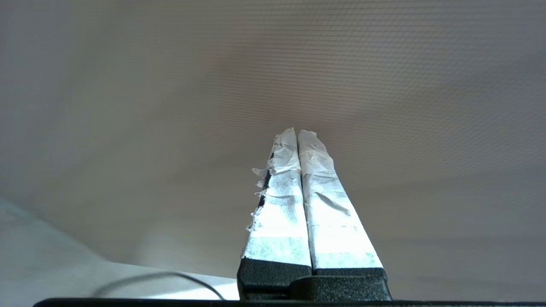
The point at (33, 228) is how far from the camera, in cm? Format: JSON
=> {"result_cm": 60.0}
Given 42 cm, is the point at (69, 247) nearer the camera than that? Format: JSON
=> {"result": false}
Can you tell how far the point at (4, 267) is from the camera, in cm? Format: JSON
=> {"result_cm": 55.6}
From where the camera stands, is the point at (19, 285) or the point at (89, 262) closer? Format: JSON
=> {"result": "point at (19, 285)"}
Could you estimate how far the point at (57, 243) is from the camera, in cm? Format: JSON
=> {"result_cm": 62.4}
